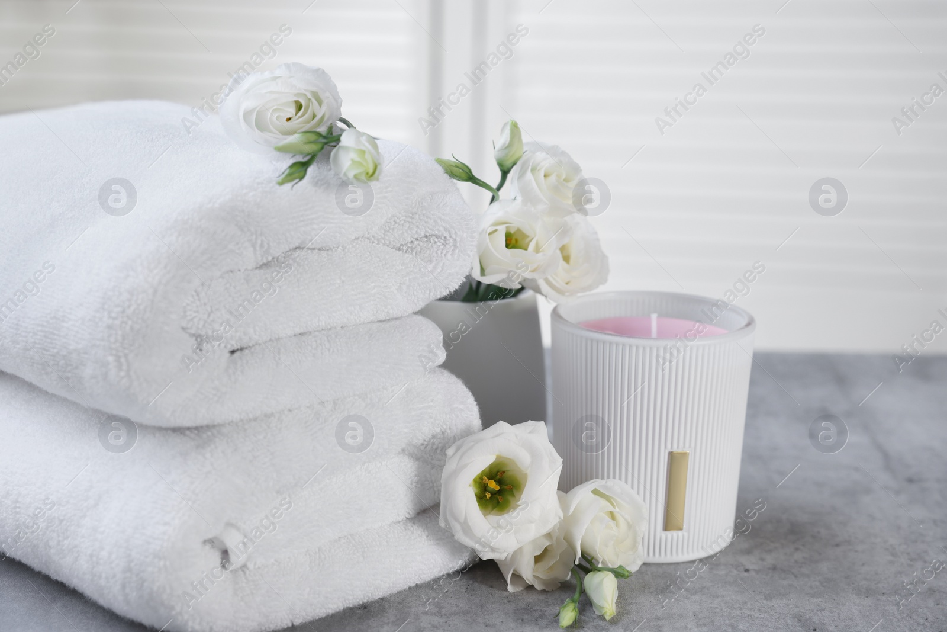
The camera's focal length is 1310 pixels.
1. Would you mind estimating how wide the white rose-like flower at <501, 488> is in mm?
Looks like 49 millimetres.
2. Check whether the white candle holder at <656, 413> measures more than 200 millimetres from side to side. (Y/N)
N
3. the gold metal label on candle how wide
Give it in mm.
8 millimetres
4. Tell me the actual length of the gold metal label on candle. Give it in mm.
It measures roughly 33 millimetres.
